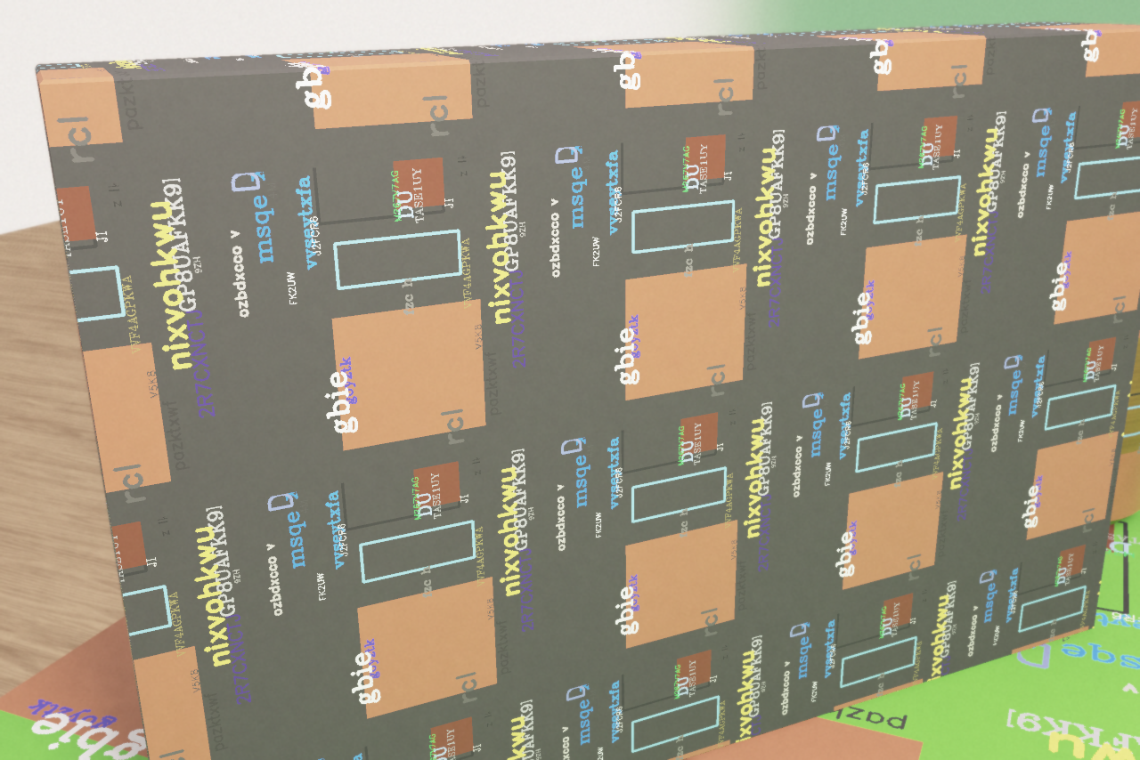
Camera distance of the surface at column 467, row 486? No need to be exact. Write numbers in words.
twenty-eight centimetres

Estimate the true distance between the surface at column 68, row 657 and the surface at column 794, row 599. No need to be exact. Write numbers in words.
twenty-four centimetres

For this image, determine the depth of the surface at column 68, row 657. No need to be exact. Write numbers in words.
thirty-nine centimetres

